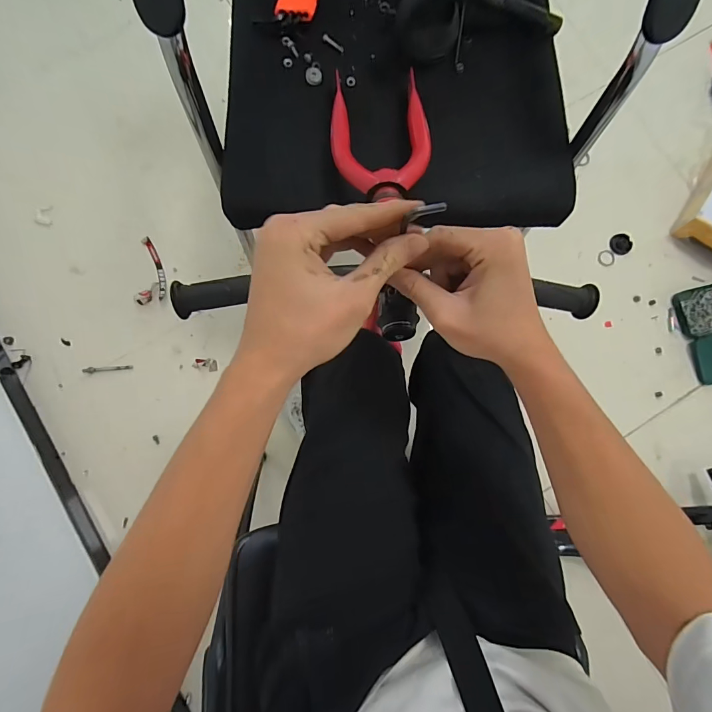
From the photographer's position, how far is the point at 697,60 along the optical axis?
3.460ft

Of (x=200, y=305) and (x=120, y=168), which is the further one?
(x=120, y=168)

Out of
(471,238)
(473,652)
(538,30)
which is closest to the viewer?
(471,238)

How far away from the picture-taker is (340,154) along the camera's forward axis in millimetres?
461

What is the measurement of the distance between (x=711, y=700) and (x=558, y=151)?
1.858ft

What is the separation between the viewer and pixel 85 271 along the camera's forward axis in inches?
36.51

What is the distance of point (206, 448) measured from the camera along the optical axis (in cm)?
21.3

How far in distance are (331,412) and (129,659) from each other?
26.9 centimetres

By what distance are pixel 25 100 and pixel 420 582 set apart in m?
1.294

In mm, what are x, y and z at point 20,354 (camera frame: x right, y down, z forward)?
(-782, -4, 889)

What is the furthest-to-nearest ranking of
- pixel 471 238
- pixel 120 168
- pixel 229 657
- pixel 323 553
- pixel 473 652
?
pixel 120 168 → pixel 229 657 → pixel 323 553 → pixel 473 652 → pixel 471 238

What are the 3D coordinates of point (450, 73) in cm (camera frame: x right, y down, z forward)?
(13.3, -39.6, 53.5)

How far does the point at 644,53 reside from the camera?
1.327 feet

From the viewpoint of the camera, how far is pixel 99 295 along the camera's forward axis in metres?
0.928

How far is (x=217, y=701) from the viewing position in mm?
457

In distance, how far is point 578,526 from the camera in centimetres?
28.2

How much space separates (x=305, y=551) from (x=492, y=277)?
1.040 ft

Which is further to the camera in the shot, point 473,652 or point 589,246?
point 589,246

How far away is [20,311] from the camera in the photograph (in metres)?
0.916

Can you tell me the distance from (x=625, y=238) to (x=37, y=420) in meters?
1.499

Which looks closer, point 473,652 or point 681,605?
point 681,605

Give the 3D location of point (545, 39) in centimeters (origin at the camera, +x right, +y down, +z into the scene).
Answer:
(26.1, -43.6, 52.5)

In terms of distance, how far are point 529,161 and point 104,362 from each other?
961 mm
